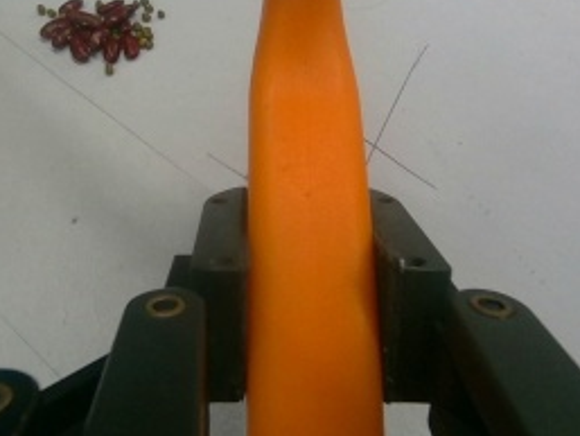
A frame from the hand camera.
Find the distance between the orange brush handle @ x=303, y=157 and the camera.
approx. 93 millimeters
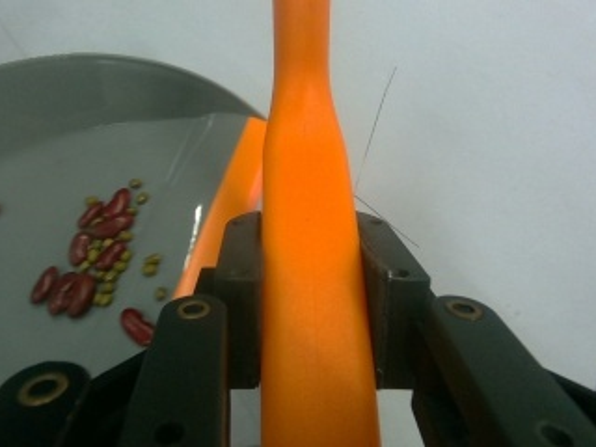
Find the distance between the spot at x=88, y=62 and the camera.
approx. 181 millimeters
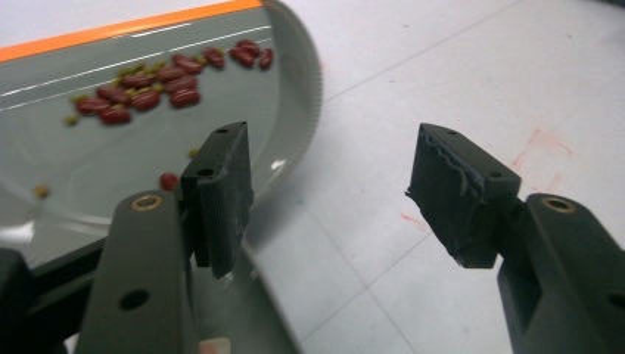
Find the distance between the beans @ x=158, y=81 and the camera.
approx. 175 millimeters
